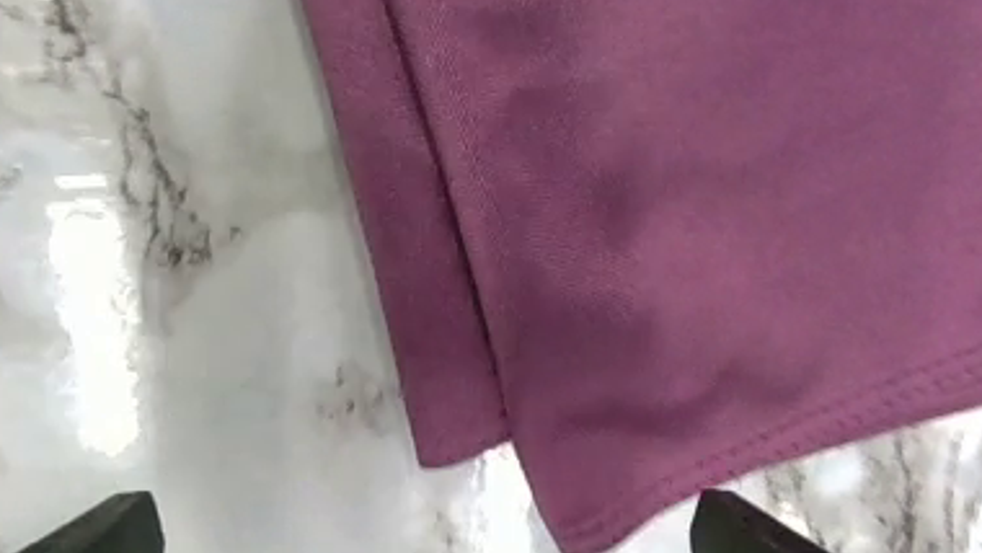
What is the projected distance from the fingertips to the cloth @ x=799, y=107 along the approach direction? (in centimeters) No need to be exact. The approach depth from the fingertips to the cloth @ x=799, y=107 is about 7 cm.
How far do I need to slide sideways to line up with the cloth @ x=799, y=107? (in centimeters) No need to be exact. Compared with the fingertips, the cloth @ x=799, y=107 sits off to the side by 6 cm right.
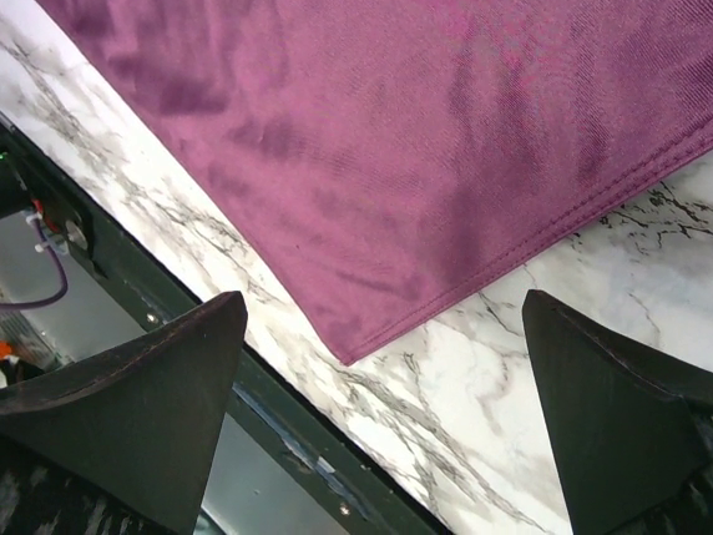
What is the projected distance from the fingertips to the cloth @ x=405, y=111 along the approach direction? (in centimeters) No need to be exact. The approach depth from the fingertips to the cloth @ x=405, y=111 is about 7 cm.
